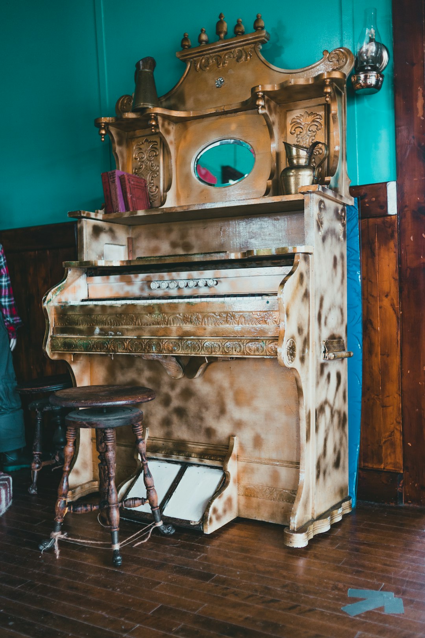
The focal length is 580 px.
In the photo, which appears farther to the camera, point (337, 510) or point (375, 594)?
point (337, 510)

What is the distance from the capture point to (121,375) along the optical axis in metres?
3.33

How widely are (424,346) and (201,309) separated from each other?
1.22 m

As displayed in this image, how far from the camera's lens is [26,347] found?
4.34 metres

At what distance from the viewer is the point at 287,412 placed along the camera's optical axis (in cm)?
282

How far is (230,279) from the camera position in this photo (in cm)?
288

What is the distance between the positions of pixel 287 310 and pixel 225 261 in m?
0.67

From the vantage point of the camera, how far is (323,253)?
2736mm

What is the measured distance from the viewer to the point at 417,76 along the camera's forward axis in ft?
9.71

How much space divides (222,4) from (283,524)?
290 cm

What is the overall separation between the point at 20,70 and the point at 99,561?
11.7 feet

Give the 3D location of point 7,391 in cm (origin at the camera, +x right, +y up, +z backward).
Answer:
(-136, -48, -385)

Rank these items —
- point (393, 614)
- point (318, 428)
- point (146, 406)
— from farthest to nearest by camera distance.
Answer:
point (146, 406)
point (318, 428)
point (393, 614)

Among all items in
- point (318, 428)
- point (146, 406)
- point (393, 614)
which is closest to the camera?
point (393, 614)

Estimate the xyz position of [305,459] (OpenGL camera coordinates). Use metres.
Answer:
(0.42, -0.63, -2.59)

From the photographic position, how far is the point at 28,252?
4.28 m

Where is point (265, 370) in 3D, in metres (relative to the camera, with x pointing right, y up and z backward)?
(0.26, -0.25, -2.87)

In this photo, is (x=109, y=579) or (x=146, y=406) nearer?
(x=109, y=579)

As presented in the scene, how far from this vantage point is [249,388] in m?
2.92

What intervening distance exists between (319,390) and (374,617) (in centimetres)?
101

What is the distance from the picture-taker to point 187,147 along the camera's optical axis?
3.37 meters

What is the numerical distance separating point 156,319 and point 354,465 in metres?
1.31
